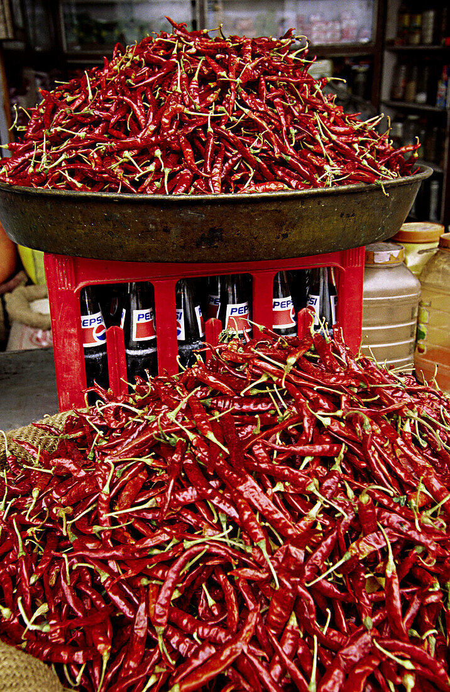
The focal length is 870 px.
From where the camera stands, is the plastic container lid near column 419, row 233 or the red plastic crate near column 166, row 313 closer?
the red plastic crate
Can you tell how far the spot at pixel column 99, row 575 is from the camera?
roughly 94.2 cm
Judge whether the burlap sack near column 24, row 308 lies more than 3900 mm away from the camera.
no
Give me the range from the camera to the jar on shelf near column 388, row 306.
roughly 147.7 cm
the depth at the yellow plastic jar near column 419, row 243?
roughly 154.8 cm
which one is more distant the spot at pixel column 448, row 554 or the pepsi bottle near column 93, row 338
the pepsi bottle near column 93, row 338
